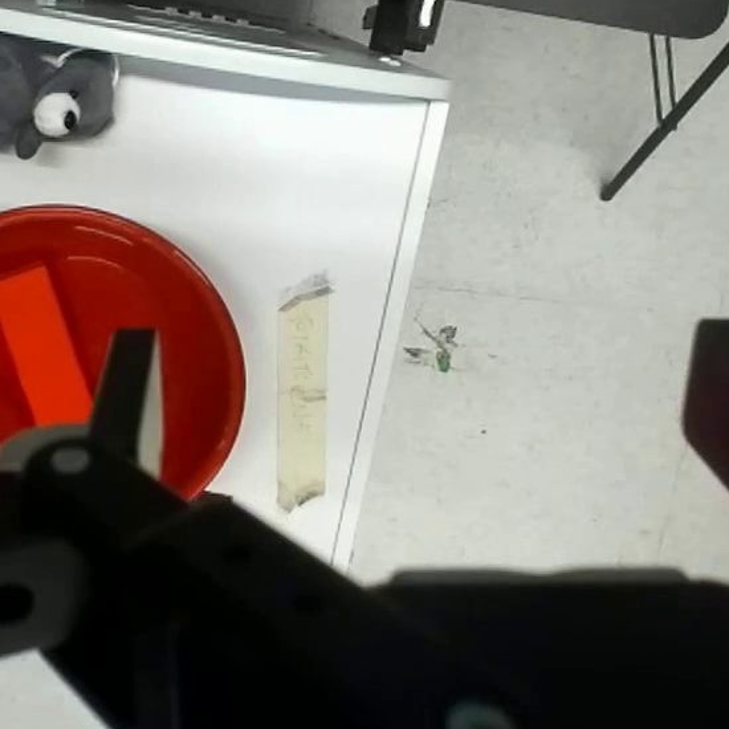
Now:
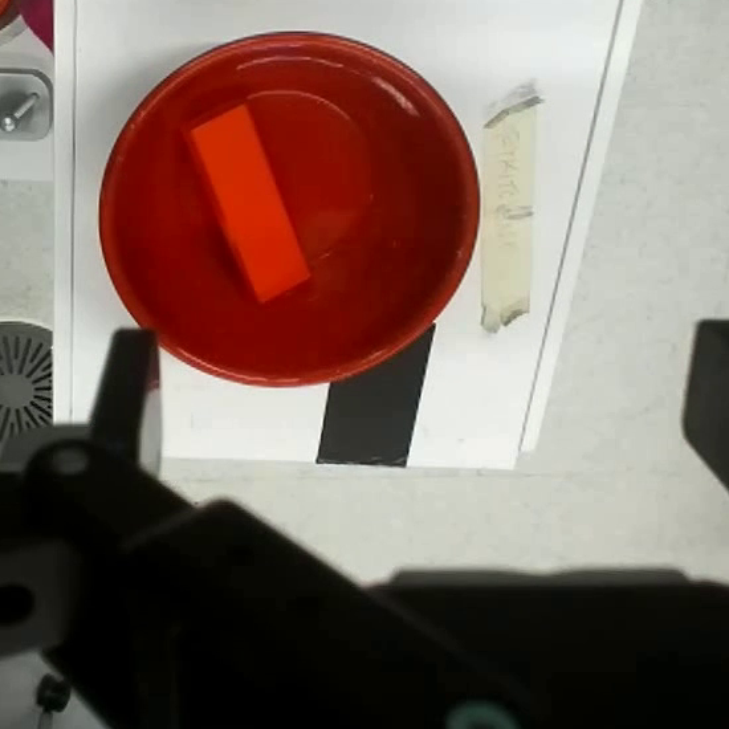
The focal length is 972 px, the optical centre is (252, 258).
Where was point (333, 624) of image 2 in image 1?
on the gripper
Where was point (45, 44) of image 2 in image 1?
out of view
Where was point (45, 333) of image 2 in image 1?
out of view
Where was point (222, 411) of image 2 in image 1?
hidden
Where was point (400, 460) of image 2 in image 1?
hidden
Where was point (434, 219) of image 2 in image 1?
[207, 392]
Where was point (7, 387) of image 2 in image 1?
out of view
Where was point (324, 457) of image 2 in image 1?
hidden
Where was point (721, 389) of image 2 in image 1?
on the gripper
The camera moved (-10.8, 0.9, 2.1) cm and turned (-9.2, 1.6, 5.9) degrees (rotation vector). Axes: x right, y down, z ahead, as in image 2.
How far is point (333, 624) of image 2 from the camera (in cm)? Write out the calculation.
Match in image 1: it moves with the camera, so can't triangulate
Depth by eye ~ 8.2 cm
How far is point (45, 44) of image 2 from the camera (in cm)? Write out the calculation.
Match in image 1: out of view, so can't triangulate
Depth by eye ~ 77.2 cm
